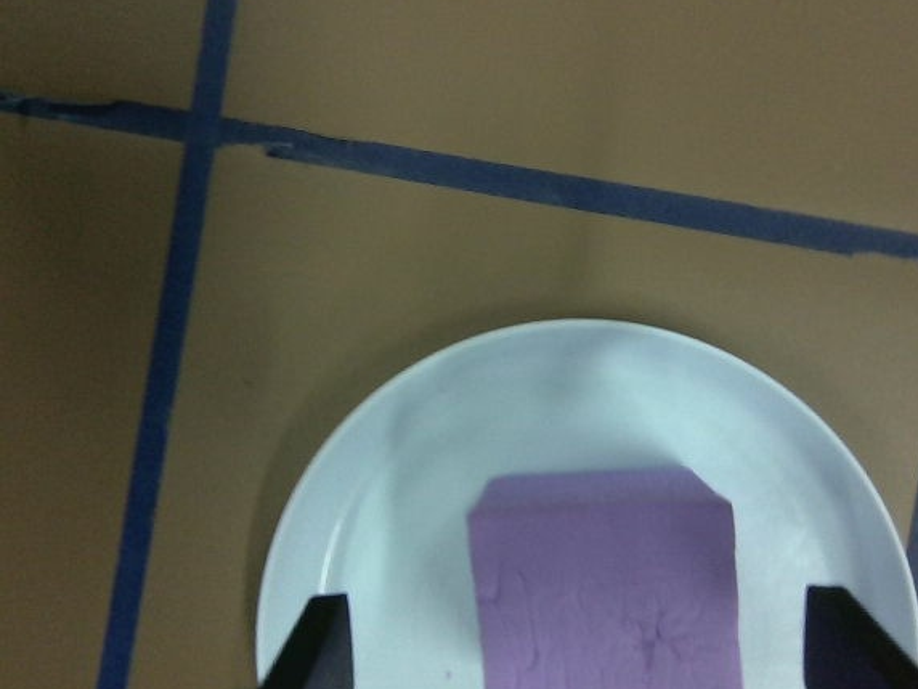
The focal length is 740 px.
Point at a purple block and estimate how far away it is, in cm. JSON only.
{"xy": [607, 588], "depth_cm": 17.2}
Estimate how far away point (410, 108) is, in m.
0.225
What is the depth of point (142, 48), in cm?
22.9
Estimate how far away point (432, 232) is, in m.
0.225
